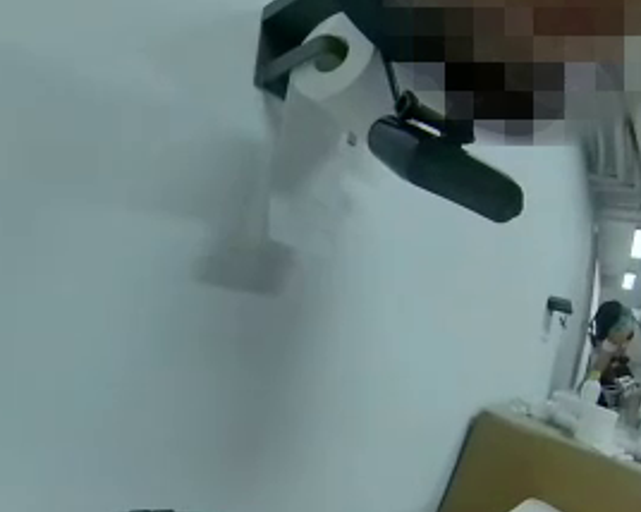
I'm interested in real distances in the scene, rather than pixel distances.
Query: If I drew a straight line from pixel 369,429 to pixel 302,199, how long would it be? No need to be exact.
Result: roughly 37 cm
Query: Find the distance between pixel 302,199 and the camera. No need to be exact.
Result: roughly 41 cm
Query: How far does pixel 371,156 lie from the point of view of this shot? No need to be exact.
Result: roughly 52 cm
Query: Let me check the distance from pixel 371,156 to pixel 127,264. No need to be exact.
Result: roughly 37 cm
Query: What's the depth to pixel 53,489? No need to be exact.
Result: roughly 20 cm
